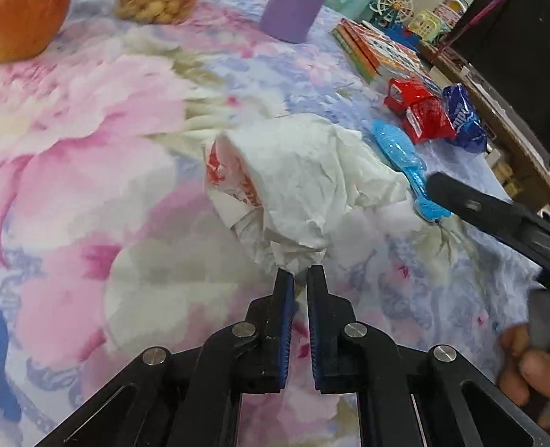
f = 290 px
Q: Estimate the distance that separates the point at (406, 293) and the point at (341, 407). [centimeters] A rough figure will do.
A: 8 cm
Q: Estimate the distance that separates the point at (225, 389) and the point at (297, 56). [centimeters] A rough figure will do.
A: 30 cm
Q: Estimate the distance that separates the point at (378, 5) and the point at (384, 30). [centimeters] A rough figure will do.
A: 18 cm
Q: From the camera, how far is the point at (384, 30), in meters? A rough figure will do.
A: 1.42 m
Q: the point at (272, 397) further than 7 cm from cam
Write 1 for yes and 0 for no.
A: 1
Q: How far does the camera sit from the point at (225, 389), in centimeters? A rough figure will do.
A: 6 cm
